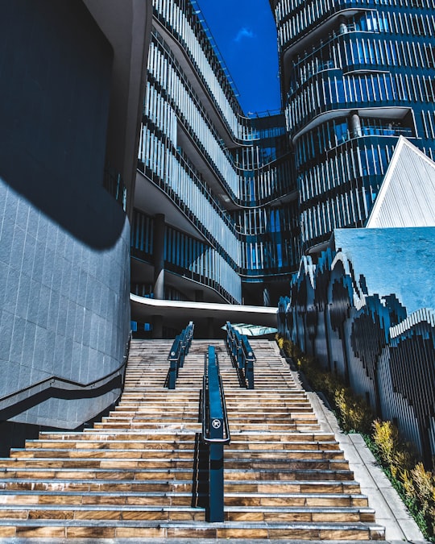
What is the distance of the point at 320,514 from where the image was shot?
16.9 feet

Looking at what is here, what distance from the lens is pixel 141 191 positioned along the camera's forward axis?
28.5 meters

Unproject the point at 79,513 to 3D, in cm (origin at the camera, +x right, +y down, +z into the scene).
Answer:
(-162, 283, 512)

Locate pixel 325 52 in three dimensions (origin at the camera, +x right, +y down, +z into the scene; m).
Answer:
(10.27, -20.92, 41.84)

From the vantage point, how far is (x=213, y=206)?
3859 cm

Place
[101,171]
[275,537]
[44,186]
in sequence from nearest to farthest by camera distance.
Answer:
[275,537]
[44,186]
[101,171]

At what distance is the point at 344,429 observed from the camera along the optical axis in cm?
804

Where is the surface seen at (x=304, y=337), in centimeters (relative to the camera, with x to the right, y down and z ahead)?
(302, 228, 1530)

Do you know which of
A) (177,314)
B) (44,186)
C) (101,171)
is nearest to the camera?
(44,186)

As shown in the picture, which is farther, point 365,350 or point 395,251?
point 395,251

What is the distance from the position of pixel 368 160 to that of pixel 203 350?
1023 inches

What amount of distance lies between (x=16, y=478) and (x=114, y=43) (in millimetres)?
11184

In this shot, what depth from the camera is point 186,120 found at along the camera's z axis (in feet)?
117

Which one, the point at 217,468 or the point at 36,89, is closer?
the point at 217,468

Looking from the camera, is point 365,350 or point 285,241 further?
point 285,241

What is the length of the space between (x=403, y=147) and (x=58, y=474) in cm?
1608

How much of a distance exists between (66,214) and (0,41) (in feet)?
10.6

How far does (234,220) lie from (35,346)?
136 ft

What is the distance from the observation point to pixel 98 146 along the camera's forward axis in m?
11.0

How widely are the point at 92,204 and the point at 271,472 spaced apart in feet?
23.4

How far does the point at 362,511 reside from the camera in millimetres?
5203

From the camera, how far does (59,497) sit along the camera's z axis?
215 inches

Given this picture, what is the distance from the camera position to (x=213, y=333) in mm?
33219
